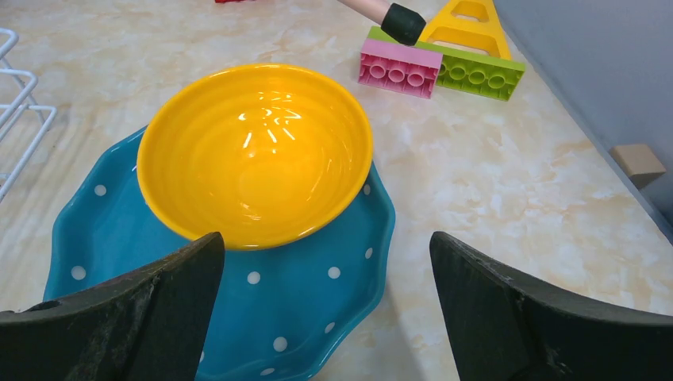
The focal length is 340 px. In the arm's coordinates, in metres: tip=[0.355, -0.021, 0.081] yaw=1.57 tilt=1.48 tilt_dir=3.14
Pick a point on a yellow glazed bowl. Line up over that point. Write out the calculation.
Yellow glazed bowl: at (255, 151)
Spot straight below the gripper: (329, 286)
Gap right in the picture ≈ -0.050 m
Gap up in the picture ≈ 0.087 m
Picture right, in the arm's axes = (cos(yaw), sin(yaw)) = (cos(1.57), sin(1.57)) = (0.001, 1.000)
Picture up, in the arm's axes = (-sin(yaw), cos(yaw)) = (-1.000, 0.001)
Move = gap right × picture right + gap up × picture up = -0.050 × (0.001, 1.000) + 0.087 × (-1.000, 0.001) = (-0.087, -0.050) m
Target = tip + move = (0.355, -0.021) + (-0.087, -0.050) = (0.268, -0.071) m
Distance to move = √((-0.087)² + (-0.050)²) = 0.100 m
Lined up already (within 0.02 m)? 0.100 ≥ 0.02, so no
